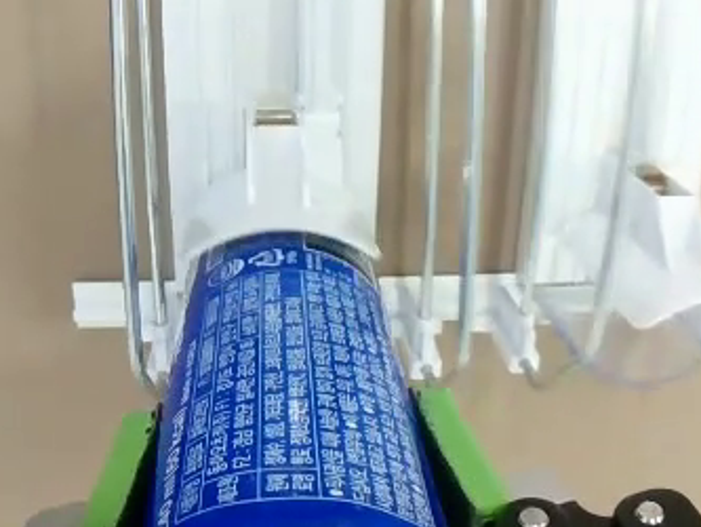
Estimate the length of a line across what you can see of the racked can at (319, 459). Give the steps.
Real size ≈ 4.0 cm
Edges: (157, 466), (422, 455)
Size in the image = √((422 − 157)² + (466 − 455)²) = 265 px
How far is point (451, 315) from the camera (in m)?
0.26
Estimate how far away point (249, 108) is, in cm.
22.6
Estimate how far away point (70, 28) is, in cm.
22.7
